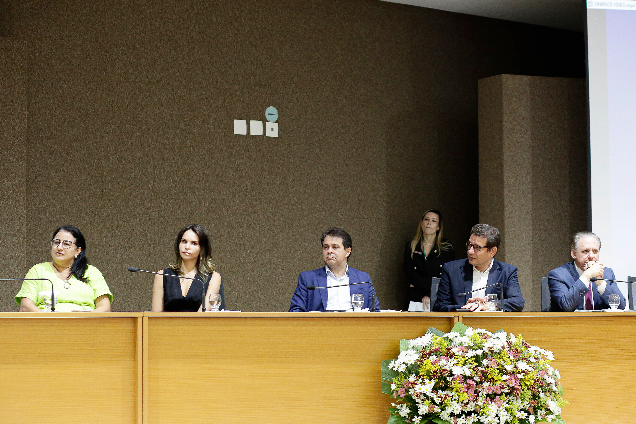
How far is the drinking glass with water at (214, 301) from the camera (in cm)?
568.4
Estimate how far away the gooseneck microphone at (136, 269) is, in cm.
598.4
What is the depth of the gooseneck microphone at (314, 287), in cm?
700.8
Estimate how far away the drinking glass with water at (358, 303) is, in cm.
612.1
